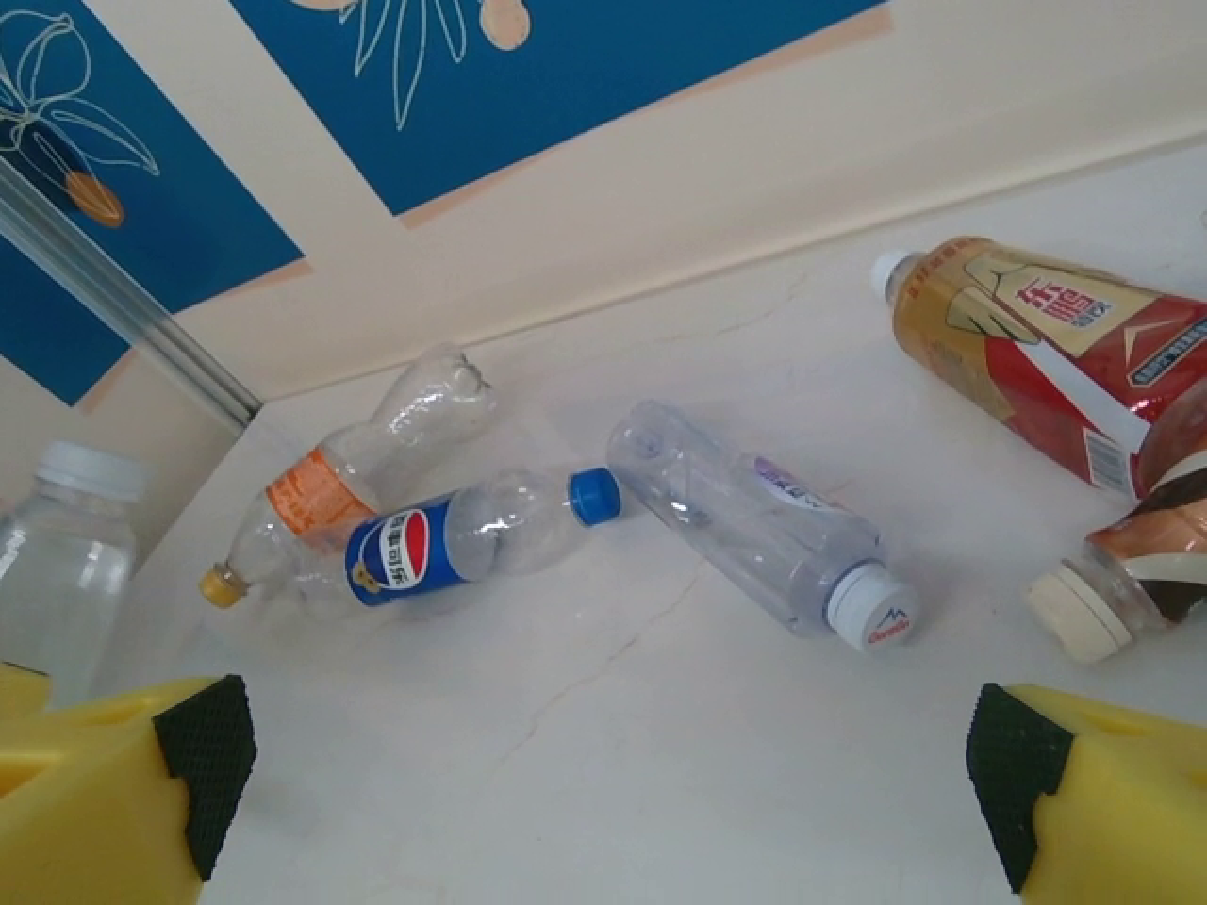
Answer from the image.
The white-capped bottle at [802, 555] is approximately 2.0 inches in width.
